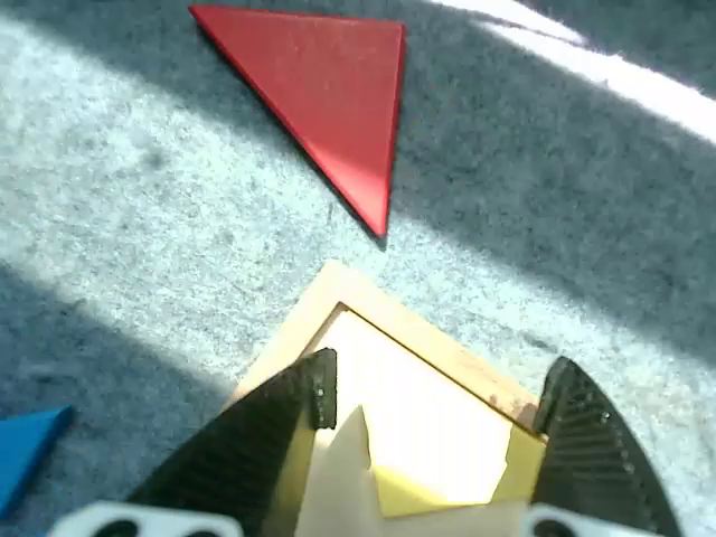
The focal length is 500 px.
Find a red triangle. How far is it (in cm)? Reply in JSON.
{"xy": [327, 73], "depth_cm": 15.6}
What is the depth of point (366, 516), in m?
0.168
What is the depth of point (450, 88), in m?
0.164
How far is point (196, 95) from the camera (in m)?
0.166
